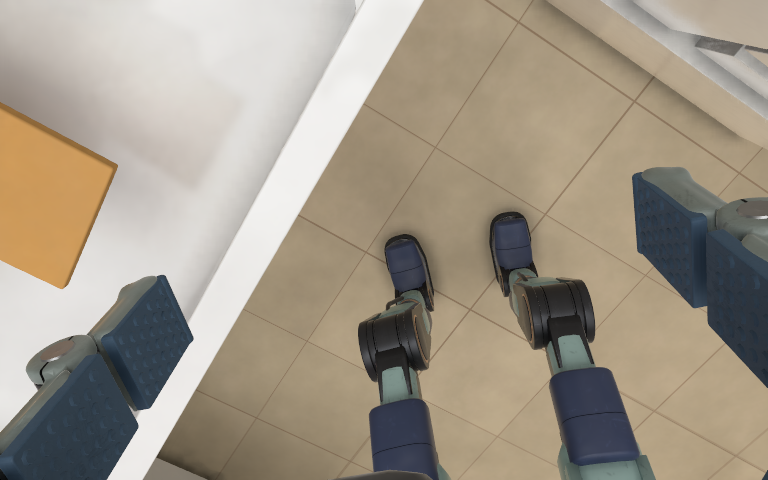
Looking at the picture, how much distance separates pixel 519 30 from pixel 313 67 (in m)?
0.808

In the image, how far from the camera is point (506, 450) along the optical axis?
1.621 meters

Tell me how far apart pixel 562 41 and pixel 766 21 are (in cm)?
71.8

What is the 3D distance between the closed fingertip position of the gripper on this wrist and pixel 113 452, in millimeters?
88

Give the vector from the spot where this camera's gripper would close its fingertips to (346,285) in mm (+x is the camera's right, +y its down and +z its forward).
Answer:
(-95, 105, 1237)

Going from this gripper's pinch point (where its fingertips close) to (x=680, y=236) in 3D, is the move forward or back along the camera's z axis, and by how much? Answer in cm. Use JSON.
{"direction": "back", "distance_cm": 3.7}

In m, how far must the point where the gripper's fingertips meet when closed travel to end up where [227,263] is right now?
0.258

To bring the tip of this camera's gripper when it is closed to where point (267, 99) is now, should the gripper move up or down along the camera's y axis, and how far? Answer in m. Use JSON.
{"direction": "up", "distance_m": 0.124}

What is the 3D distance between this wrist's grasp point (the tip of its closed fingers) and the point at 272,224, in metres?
0.233

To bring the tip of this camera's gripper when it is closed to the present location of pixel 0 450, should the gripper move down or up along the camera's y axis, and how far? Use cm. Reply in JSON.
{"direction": "down", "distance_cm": 3.6}

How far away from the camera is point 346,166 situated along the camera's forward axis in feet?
4.204

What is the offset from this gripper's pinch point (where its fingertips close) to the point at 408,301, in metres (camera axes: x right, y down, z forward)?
(0.046, 0.119, 1.006)

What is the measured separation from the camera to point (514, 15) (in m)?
1.141

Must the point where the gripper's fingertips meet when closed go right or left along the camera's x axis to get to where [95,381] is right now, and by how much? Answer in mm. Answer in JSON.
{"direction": "left", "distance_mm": 72}

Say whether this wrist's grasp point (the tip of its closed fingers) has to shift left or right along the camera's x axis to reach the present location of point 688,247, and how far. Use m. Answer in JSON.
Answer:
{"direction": "right", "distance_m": 0.066}

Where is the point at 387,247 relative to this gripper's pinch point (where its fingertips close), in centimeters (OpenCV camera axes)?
(0.4, 1.1, 115.8)

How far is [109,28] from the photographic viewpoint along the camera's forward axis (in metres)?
0.461

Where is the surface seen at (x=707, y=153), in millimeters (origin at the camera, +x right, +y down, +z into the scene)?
(701, -188, 1249)

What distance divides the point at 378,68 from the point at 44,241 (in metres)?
0.265

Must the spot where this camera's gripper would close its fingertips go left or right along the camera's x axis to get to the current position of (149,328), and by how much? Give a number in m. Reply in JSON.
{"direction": "left", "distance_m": 0.070}
